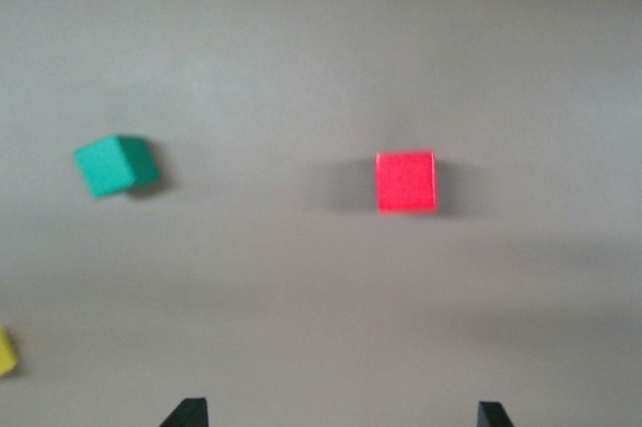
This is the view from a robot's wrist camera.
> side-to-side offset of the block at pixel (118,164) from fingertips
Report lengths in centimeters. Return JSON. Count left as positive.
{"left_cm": 23.8}
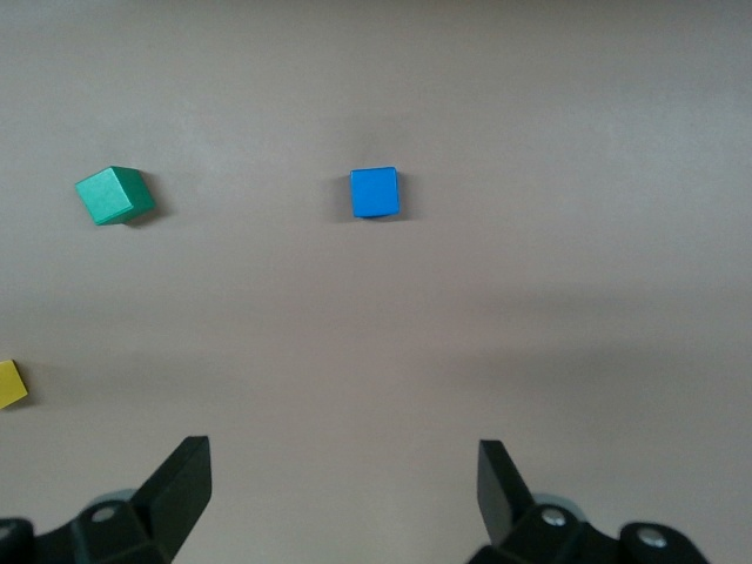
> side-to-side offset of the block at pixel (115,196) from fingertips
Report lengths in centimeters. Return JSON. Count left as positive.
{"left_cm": 26.7}
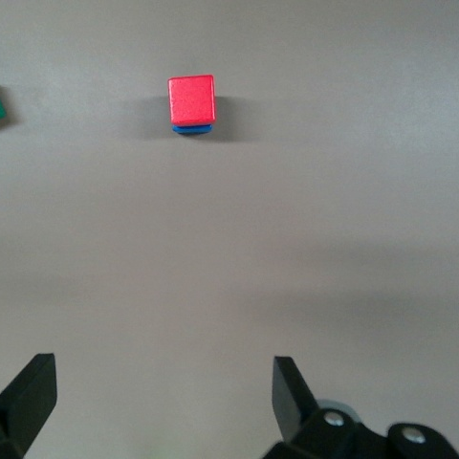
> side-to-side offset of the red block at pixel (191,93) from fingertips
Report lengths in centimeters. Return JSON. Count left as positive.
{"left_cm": -1.2}
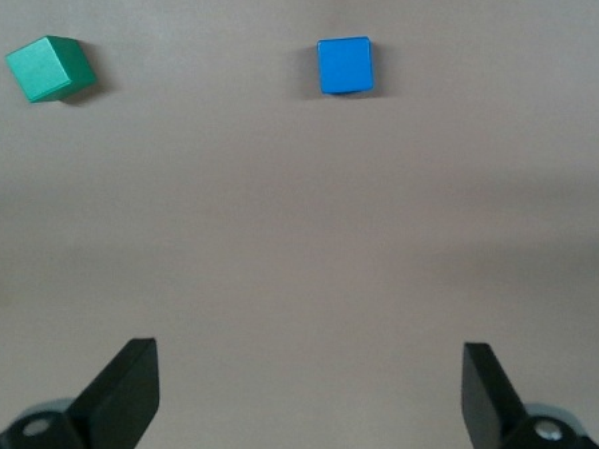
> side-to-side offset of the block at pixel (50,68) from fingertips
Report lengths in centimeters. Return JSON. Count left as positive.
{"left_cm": 26.8}
